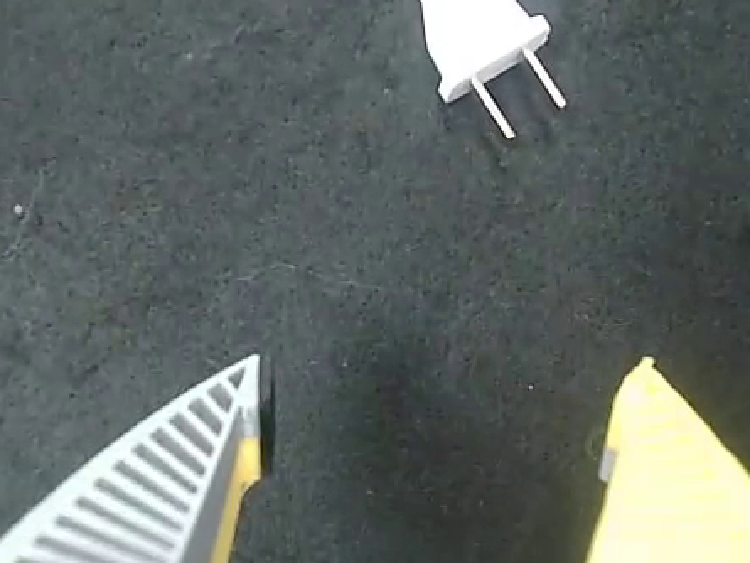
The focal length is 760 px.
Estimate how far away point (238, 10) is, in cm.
16.8
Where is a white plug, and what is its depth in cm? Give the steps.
Position in the image: (481, 34)
Edges: (425, 35), (520, 5)
Span in the image = sqrt((520 - 425)^2 + (35 - 5)^2) = 100 px
Actual span: about 2.0 cm
Depth = focal length * actual span / span in the image = 760 * 2.0 / 100 = 15.2 cm
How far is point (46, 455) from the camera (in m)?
0.16
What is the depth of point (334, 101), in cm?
16.6
